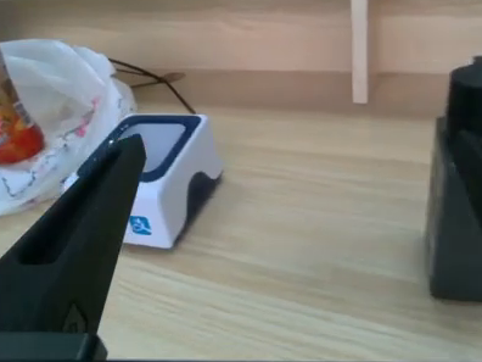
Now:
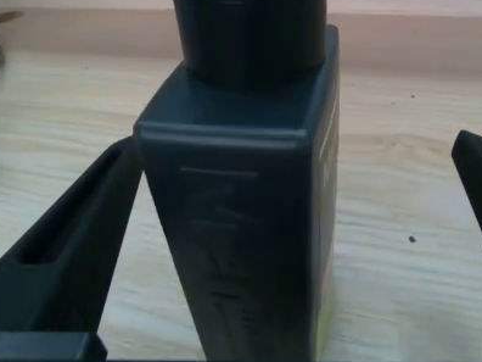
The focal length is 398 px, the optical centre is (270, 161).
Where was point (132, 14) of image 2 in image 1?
[273, 75]
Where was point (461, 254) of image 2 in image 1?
out of view
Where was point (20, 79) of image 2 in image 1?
[216, 127]
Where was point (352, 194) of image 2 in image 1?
out of view
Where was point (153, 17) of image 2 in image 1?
[292, 78]
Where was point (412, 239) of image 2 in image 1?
out of view
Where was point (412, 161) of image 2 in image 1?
out of view
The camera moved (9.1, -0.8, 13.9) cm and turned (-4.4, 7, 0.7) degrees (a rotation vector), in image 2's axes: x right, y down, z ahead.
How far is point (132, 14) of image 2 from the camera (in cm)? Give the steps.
Same point in image 1: (273, 75)
Lens distortion: small
With the camera's turn undone = (273, 75) rotated by (4.4, -7, -0.7) degrees = (222, 42)
Shift in x = 222 - 132 = 90 px
Pixels from centre = 222 - 270 = -48 px
Depth = (focal length * move right - pixels from centre * move ahead) / shift = (398 * 9.1 - (-48) * 13.9) / 90 = (3621.8 - (-667.2)) / 90 = 4289 / 90 = 47.7 cm
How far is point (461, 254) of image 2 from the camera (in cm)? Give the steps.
Same point in image 1: out of view, so can't triangulate
Depth by eye ≈ 16.5 cm
